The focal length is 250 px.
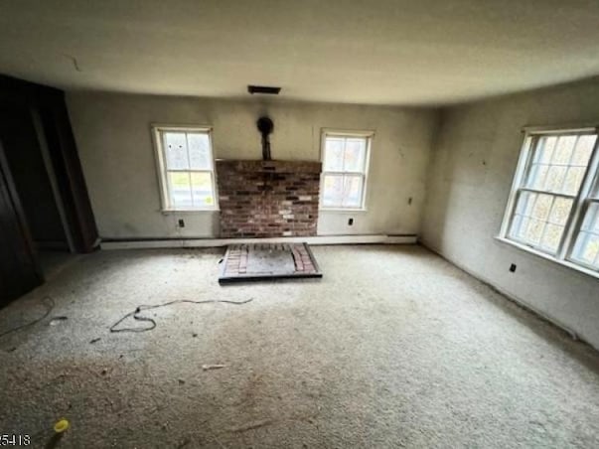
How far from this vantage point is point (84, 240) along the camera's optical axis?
3.63 m

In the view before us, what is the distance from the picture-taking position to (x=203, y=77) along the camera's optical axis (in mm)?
2489

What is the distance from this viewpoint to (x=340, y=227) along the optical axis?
442cm

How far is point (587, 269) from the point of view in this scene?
2311 mm

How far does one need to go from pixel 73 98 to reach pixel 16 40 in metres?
2.19

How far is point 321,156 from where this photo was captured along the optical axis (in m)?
4.05

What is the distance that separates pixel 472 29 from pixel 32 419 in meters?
3.36

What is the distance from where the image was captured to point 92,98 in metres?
3.35

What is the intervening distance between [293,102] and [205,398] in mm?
3697

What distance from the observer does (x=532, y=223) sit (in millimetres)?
2830

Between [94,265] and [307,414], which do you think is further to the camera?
[94,265]

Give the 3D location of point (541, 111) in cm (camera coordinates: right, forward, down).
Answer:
(247, 262, -115)

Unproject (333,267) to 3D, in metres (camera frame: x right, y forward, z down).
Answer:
(0.47, 3.57, 0.62)

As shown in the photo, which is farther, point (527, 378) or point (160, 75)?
point (160, 75)

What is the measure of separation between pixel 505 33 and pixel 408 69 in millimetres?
747

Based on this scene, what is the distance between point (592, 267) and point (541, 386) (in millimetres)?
1255

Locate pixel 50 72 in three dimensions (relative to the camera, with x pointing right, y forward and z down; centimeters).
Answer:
(-237, 233, -145)

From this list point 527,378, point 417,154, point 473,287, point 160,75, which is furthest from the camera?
point 417,154

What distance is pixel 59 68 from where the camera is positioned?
86.3 inches

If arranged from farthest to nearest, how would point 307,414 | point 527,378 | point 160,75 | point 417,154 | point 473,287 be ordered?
point 417,154 → point 473,287 → point 160,75 → point 527,378 → point 307,414

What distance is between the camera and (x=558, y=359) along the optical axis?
2116 mm

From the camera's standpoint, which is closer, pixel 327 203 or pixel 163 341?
pixel 163 341

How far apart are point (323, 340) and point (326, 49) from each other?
2.26 meters
